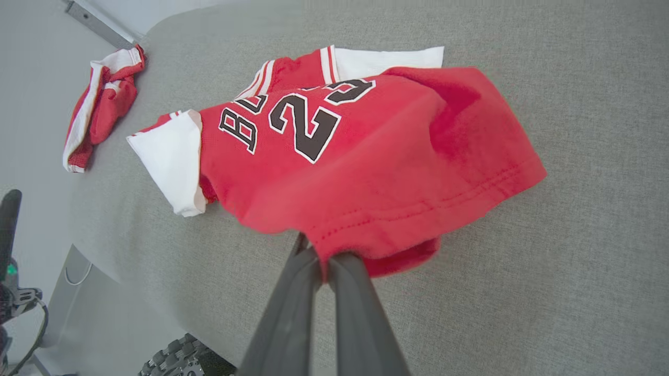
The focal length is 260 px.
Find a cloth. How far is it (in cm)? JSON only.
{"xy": [110, 93], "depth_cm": 39.9}
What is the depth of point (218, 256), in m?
0.275
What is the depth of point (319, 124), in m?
0.207
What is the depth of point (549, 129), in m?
0.192
